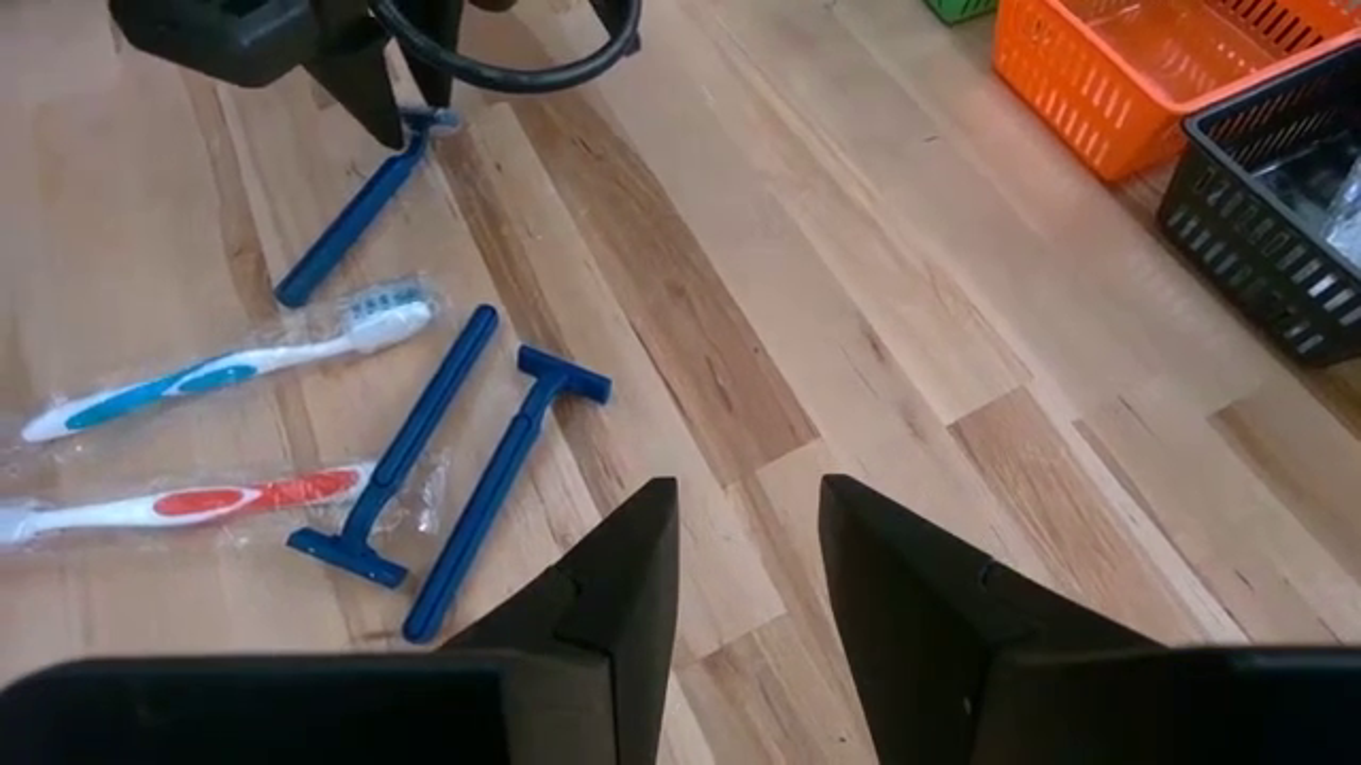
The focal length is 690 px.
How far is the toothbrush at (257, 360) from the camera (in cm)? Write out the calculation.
Physical span ≈ 16.4 cm
Edge pixels: (31, 443), (427, 299)
Span in the image = √((427 - 31)² + (443 - 299)²) = 421 px
Depth = focal length · physical span / span in the image = 690 · 16.4 / 421 = 26.9 cm
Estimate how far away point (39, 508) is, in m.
0.250
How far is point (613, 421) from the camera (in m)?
0.270
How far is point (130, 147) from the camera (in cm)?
34.2
